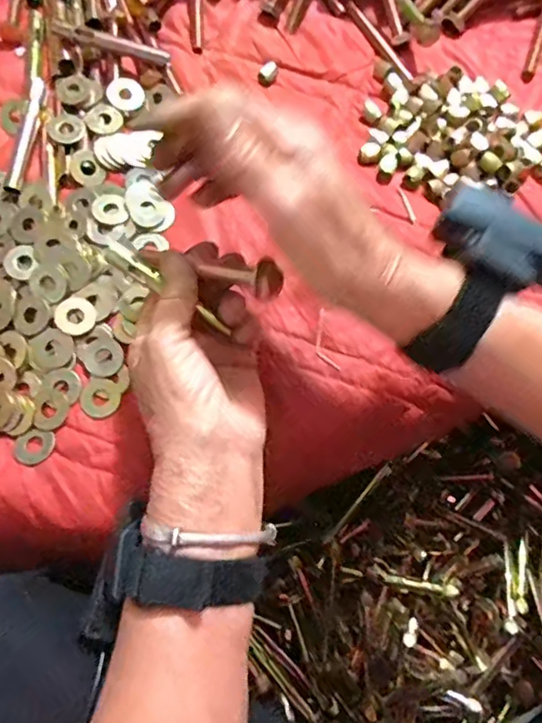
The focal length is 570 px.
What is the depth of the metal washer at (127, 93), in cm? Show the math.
Edge pixels: (105, 95), (145, 95)
Physical size ≈ 2.9 cm
Size in the image = 145 - 105 = 40 px
Distance = focal length × physical size / size in the image = 570 × 2.9 / 40 = 41.3 cm
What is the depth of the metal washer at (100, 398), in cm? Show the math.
Edge pixels: (80, 398), (121, 398)
Physical size ≈ 2.5 cm
Size in the image = 121 - 80 = 41 px
Distance = focal length × physical size / size in the image = 570 × 2.5 / 41 = 34.8 cm
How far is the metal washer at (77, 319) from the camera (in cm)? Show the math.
Edge pixels: (53, 317), (96, 317)
Physical size ≈ 2.8 cm
Size in the image = 96 - 53 = 43 px
Distance = focal length × physical size / size in the image = 570 × 2.8 / 43 = 37.1 cm
